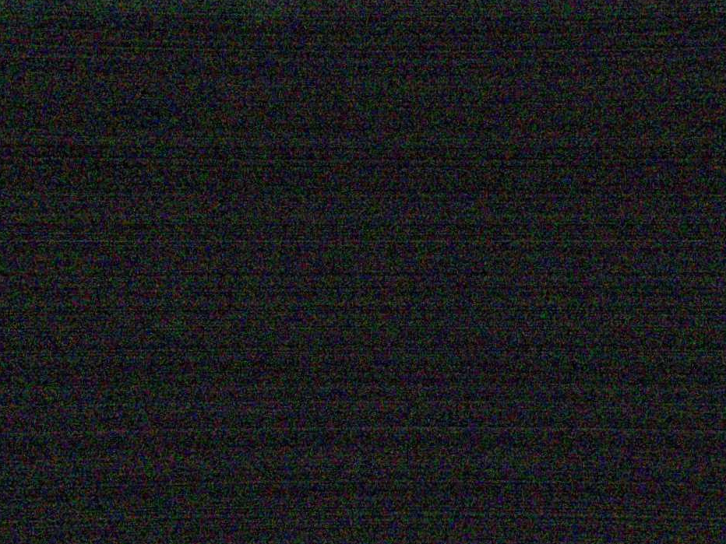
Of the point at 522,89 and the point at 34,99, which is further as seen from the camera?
the point at 34,99

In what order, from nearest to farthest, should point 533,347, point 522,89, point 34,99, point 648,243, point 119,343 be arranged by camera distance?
point 533,347 → point 119,343 → point 648,243 → point 522,89 → point 34,99

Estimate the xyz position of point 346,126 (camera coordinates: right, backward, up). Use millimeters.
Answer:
(-509, -24260, 4453)

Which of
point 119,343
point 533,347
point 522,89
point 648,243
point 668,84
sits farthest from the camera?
point 522,89

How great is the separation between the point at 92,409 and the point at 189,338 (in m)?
6.87

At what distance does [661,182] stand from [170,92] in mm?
22655

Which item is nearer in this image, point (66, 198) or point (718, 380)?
point (718, 380)

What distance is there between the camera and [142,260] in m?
25.4

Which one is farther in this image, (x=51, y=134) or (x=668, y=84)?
(x=51, y=134)

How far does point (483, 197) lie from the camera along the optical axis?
19930mm

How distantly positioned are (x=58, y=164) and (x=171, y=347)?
81.5ft

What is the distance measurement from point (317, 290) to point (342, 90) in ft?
35.0

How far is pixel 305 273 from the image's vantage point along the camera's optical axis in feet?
70.2

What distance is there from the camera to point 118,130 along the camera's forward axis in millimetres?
29932

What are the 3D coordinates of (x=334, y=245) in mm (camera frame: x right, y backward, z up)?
(-794, -21910, 721)

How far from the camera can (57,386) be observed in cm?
951

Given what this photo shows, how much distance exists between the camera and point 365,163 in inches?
915

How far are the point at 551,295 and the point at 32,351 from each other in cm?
920

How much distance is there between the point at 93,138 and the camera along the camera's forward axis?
33.7 m

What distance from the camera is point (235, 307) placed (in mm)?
17982

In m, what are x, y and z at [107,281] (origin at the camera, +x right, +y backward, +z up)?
(-6.89, -21.23, -0.23)

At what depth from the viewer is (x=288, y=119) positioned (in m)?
28.6

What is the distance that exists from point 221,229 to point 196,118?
8.03m
